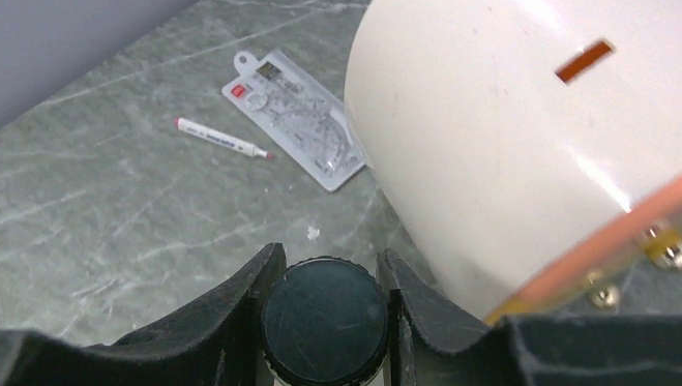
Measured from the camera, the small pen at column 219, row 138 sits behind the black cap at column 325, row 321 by 35.0cm.
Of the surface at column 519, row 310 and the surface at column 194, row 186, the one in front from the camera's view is the surface at column 519, row 310.
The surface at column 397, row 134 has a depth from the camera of 24.4cm.
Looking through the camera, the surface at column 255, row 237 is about 40.4cm away.
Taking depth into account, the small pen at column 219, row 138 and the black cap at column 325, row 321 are 37.8cm apart.
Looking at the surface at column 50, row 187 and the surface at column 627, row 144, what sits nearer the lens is the surface at column 627, row 144.
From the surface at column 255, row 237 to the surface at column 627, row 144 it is 31.0cm.
